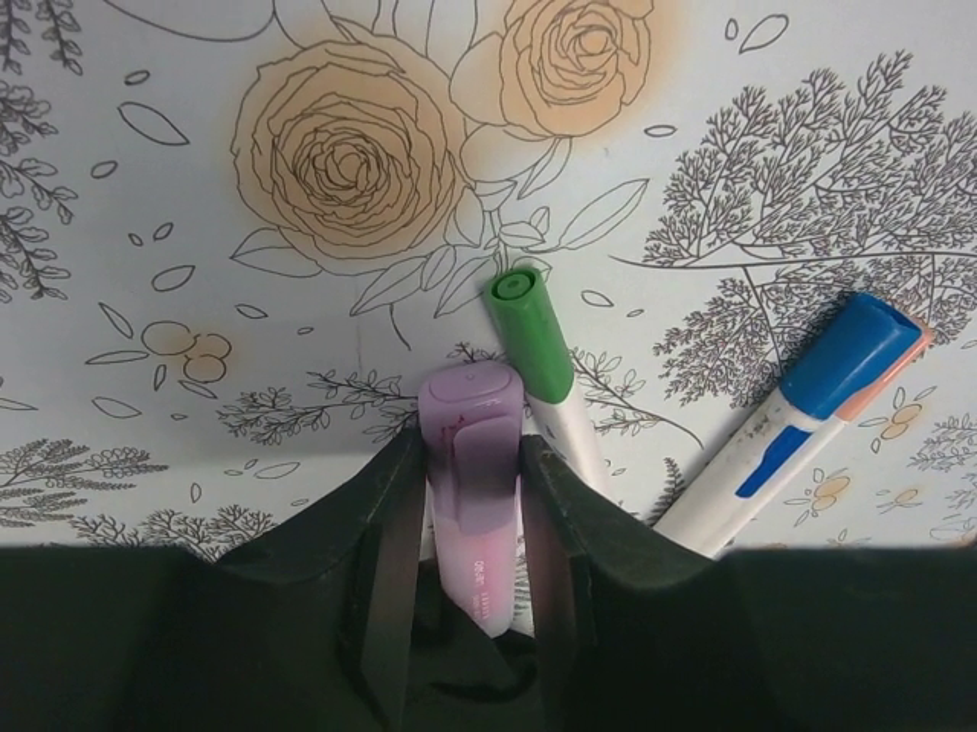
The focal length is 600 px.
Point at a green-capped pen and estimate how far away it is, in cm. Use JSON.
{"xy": [521, 305], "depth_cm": 12.1}
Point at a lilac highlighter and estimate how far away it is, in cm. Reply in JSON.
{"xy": [469, 404], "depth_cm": 12.9}
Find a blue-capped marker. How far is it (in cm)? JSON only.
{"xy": [870, 334], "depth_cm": 14.2}
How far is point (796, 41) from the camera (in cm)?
10.3
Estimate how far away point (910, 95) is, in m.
0.115
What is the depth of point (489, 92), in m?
0.099
